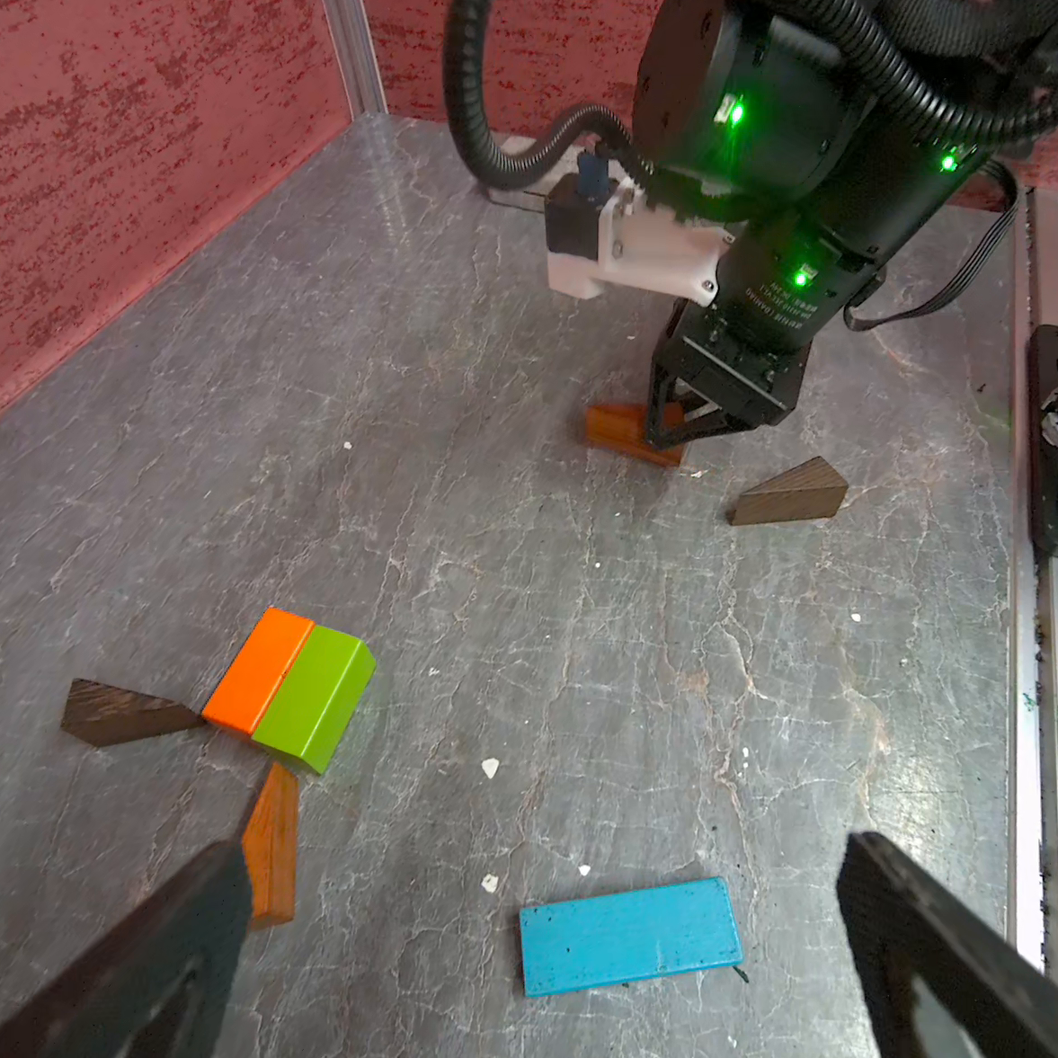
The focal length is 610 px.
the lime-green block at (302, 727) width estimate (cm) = 3.7
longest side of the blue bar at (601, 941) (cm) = 8.9
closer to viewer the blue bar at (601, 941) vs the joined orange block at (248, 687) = blue bar
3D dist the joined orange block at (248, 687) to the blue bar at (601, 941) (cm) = 20.0
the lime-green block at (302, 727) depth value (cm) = 29.3
